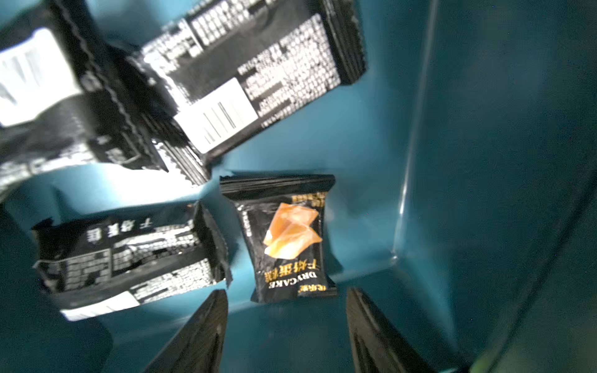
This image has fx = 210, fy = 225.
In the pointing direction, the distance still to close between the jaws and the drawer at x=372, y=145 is 4.8 centimeters.
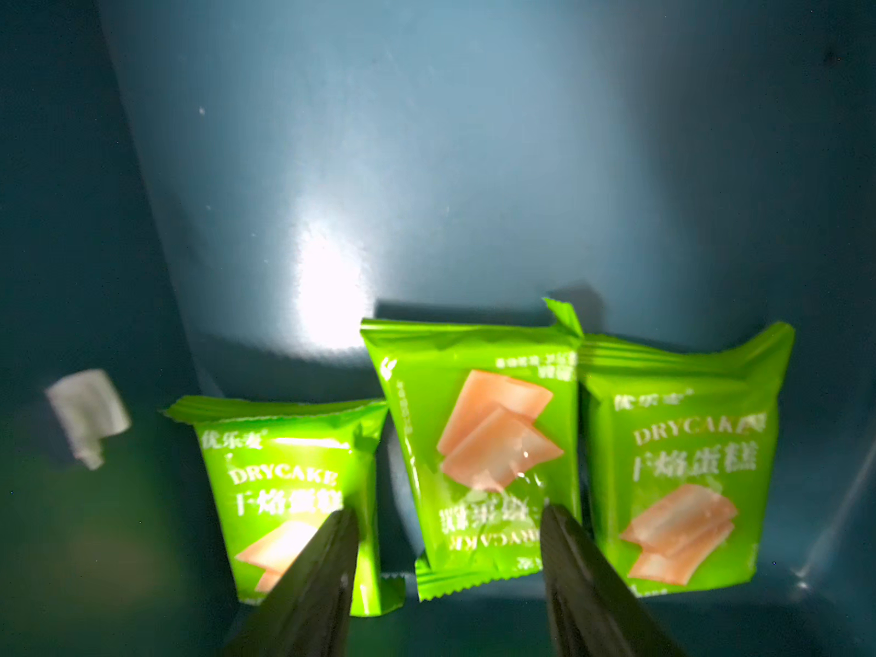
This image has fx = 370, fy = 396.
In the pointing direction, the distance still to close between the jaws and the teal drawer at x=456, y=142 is 3.3 centimeters.
